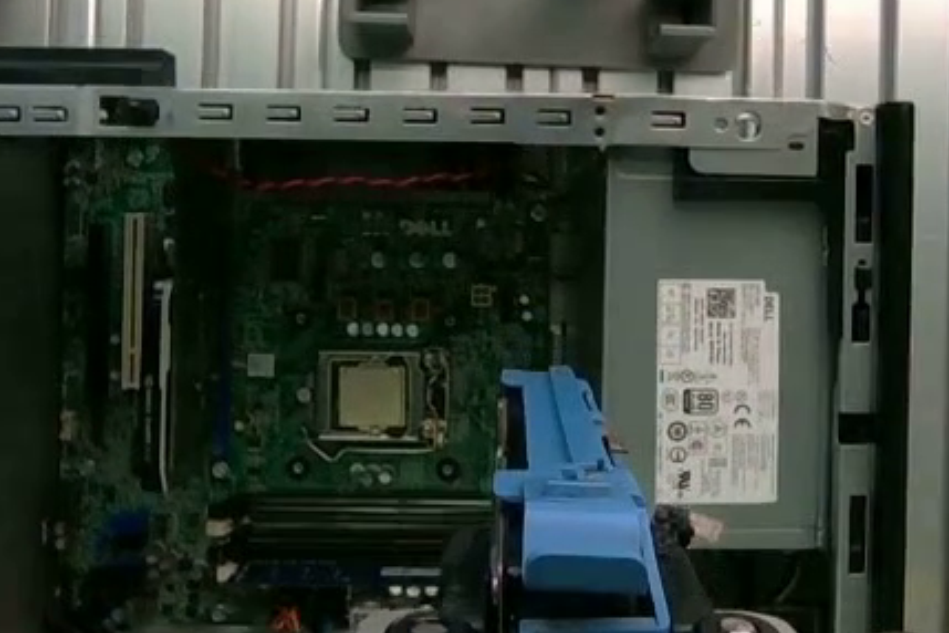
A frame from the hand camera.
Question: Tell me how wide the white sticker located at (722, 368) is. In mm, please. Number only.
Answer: 43

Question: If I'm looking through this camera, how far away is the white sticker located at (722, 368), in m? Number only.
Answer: 0.303

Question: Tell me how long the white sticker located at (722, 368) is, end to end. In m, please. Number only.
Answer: 0.078

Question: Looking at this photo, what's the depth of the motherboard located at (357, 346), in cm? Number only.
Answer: 43.7

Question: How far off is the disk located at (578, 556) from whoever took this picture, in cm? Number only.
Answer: 12.6

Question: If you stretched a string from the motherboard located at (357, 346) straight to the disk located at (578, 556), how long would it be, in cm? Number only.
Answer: 32.3

